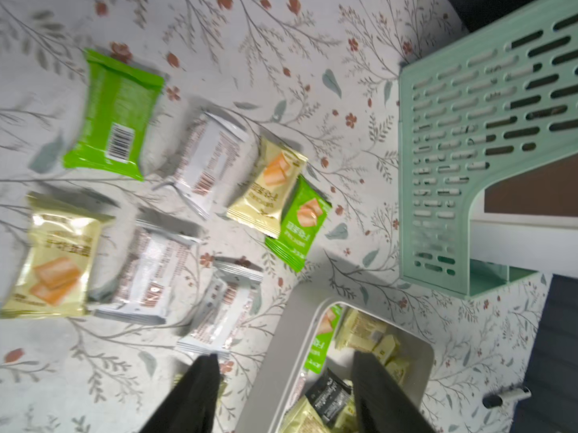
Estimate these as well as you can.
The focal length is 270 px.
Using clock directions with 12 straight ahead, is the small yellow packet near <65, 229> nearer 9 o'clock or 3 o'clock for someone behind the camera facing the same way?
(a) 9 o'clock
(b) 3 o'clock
a
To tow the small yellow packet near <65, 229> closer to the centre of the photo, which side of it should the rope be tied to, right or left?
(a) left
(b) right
b
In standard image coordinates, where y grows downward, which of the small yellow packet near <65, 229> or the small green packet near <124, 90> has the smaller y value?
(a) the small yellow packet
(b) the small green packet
b
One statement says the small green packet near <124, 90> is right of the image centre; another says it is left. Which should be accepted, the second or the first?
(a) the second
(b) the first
a
